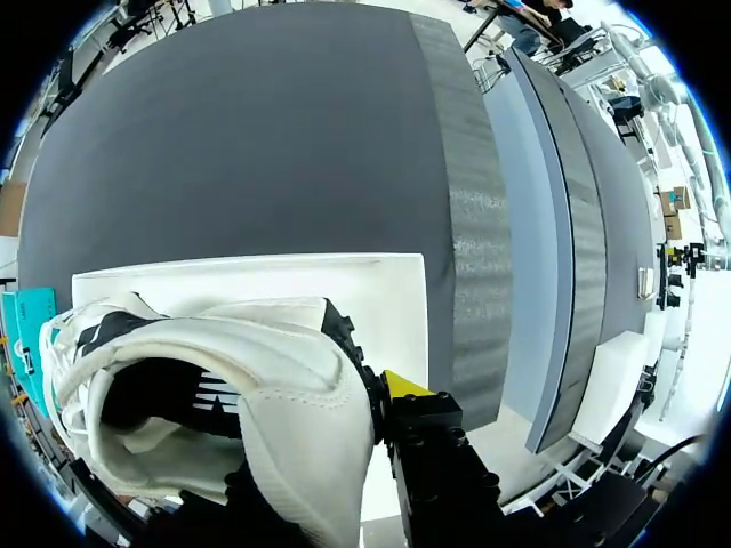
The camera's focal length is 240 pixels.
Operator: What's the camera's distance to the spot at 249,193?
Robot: About 28.1 centimetres
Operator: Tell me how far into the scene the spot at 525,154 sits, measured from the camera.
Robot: About 50.6 centimetres
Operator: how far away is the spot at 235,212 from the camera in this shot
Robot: About 27.9 centimetres
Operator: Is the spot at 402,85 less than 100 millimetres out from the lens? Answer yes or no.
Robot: No
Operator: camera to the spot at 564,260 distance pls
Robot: About 43.3 centimetres
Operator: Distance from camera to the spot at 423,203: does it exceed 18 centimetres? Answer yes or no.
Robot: Yes
